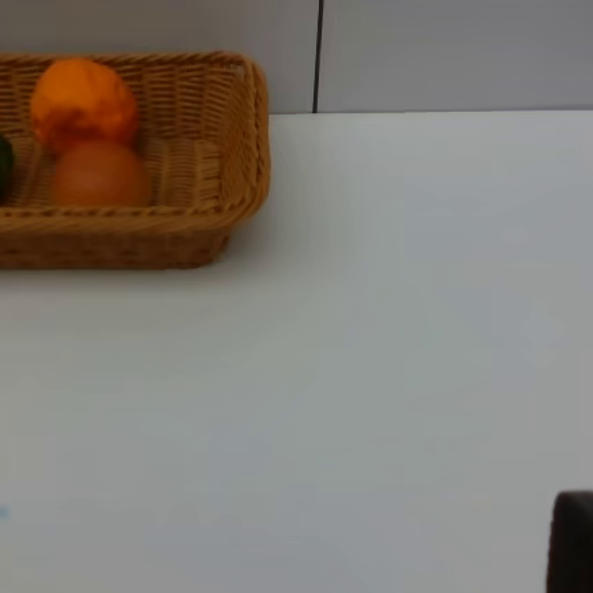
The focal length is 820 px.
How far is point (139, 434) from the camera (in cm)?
46.2
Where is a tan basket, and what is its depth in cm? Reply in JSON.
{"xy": [205, 143], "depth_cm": 63.7}
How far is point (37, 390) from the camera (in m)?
0.485
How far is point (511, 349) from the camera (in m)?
0.499
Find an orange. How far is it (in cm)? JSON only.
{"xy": [83, 101], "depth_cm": 56.0}
